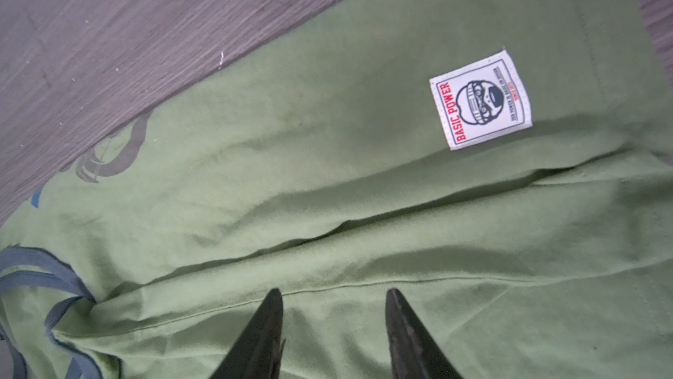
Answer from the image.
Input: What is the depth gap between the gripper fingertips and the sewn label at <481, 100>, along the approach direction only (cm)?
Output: 7.5 centimetres
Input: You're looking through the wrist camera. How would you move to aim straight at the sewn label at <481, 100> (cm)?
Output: right: 8.1 centimetres / up: 5.1 centimetres
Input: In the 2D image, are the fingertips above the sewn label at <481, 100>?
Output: no
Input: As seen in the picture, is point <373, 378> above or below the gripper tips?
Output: below
